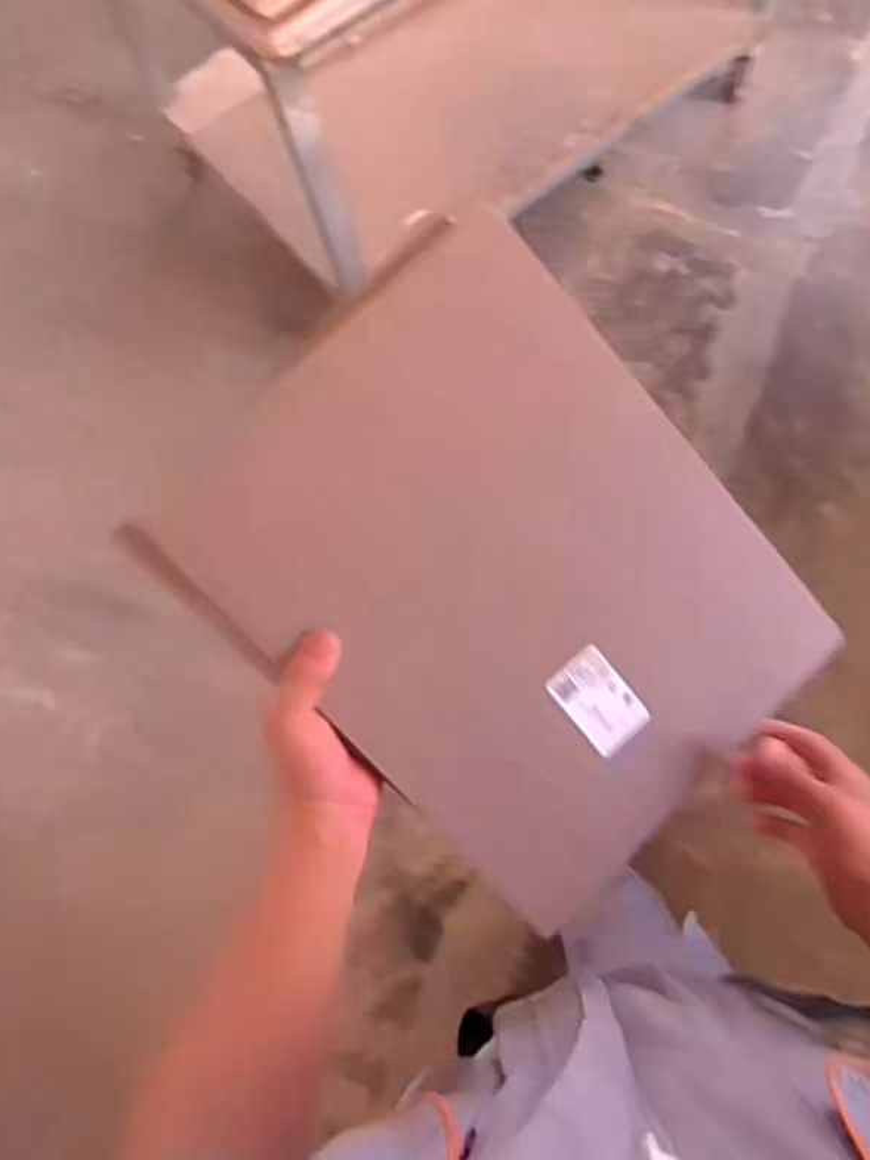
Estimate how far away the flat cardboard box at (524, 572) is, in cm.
54.6
